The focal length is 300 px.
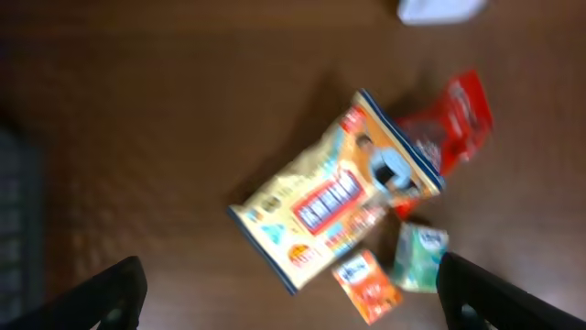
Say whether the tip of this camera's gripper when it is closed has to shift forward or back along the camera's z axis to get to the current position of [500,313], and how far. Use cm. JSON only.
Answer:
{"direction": "back", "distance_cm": 2.7}

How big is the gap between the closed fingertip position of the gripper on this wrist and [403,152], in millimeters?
253

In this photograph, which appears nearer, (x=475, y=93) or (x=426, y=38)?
(x=475, y=93)

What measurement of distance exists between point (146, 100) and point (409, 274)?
1.312 ft

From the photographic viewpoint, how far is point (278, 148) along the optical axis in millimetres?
386

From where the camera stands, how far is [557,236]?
365mm

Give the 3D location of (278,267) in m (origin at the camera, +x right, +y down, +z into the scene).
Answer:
(-0.018, 0.124, 0.362)

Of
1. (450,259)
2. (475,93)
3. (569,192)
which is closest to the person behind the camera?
(450,259)

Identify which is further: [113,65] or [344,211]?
[113,65]

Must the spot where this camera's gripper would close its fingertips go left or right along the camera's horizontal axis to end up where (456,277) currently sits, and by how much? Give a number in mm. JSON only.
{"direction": "right", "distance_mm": 48}

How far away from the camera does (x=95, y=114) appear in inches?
15.82

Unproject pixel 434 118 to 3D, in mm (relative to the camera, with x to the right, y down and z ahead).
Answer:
(159, -53, 334)

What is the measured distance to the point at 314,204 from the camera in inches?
13.67

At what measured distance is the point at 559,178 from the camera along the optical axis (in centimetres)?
36.5

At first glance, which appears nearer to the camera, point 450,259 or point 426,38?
point 450,259

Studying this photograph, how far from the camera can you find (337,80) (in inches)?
15.03

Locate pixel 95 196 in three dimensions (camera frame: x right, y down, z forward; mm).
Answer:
(-270, 42, 402)

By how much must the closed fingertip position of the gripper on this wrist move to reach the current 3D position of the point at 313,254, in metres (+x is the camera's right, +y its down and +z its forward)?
(0.025, 0.072, 0.258)

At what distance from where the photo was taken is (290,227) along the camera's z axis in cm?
35.0

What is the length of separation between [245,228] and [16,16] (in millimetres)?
435

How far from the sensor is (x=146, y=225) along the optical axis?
39.7cm

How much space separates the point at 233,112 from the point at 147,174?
0.14m

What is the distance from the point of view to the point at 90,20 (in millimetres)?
403

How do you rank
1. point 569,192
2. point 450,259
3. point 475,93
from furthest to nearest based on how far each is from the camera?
point 569,192
point 475,93
point 450,259

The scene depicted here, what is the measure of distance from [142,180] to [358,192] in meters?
0.28

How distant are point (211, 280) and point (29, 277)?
23.0cm

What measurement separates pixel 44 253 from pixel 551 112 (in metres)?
0.69
